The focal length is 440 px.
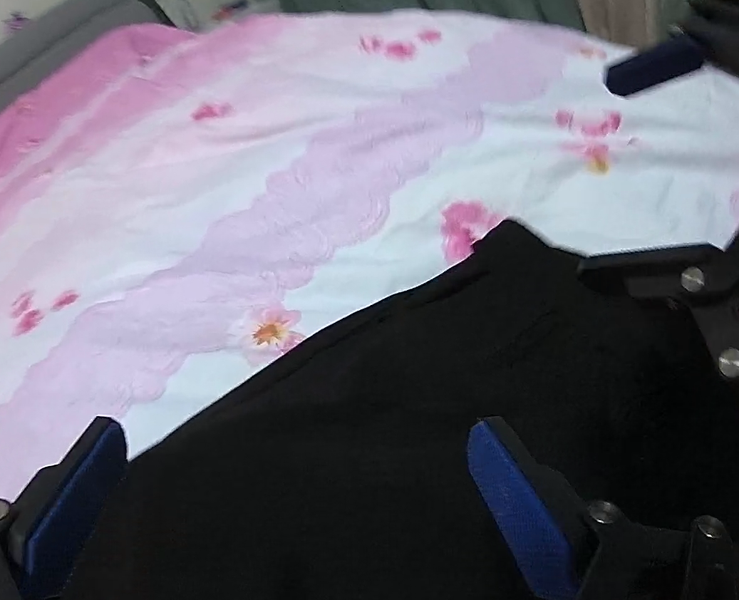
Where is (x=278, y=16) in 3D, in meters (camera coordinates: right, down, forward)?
(-0.164, -0.590, 0.756)

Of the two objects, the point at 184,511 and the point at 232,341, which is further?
the point at 232,341

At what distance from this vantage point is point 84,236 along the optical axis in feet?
1.428

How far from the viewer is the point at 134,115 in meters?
0.644

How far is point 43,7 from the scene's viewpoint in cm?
114.7

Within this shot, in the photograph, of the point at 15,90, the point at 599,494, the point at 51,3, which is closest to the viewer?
the point at 599,494

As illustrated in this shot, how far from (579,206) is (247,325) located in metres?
0.283

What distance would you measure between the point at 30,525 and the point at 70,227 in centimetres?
53.1

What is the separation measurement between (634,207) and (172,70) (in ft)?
2.793

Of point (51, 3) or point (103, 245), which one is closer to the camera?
point (103, 245)

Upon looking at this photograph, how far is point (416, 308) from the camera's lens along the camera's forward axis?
0.941ft

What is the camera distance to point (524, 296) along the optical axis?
0.897 feet

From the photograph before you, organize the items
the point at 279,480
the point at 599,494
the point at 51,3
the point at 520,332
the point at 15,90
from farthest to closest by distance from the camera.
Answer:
1. the point at 51,3
2. the point at 15,90
3. the point at 520,332
4. the point at 279,480
5. the point at 599,494

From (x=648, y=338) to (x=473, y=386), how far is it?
120 mm

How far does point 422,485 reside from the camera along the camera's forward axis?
207mm

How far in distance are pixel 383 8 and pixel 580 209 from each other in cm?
165.4

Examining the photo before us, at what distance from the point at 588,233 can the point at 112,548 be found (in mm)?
393

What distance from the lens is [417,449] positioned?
0.726 ft

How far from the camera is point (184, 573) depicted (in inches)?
7.24

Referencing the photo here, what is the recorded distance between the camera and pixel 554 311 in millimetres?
261

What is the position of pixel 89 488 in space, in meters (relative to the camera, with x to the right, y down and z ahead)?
(-0.061, 0.043, 0.077)

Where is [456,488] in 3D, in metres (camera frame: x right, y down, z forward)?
(0.046, 0.093, 0.203)

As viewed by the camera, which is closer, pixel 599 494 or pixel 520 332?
pixel 599 494
